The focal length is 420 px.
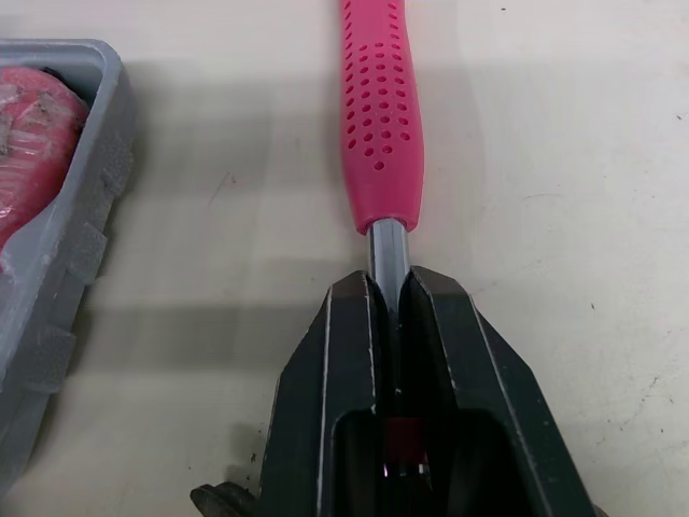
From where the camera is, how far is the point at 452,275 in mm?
98

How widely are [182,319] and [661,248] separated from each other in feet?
0.379

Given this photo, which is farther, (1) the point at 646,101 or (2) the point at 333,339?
(1) the point at 646,101

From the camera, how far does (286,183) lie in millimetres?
112

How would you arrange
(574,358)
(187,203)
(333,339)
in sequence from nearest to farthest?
(333,339)
(574,358)
(187,203)

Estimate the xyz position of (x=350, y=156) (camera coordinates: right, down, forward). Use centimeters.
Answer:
(0.2, -2.5, 10.7)

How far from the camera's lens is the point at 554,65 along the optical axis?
12.6 centimetres

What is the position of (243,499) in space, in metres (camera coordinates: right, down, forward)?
(-0.019, 0.046, 0.080)

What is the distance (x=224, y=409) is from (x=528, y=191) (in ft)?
0.295

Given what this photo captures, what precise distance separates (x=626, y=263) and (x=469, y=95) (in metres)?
0.062

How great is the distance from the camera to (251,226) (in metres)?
0.108

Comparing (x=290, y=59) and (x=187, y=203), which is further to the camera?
(x=290, y=59)

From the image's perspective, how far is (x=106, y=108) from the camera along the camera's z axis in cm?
10.4

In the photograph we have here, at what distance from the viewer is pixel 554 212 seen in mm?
105

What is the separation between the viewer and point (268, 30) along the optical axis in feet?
0.456

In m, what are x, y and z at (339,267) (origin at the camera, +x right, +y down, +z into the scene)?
(-0.001, 0.002, 0.101)

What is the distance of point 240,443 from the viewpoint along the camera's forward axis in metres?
0.086

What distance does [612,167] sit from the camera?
110 millimetres

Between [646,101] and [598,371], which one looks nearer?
[598,371]

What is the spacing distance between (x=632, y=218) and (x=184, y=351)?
0.113m

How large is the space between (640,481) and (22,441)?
0.400 feet

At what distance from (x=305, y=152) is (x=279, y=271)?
3.6cm

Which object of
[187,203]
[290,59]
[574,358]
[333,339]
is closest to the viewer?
[333,339]
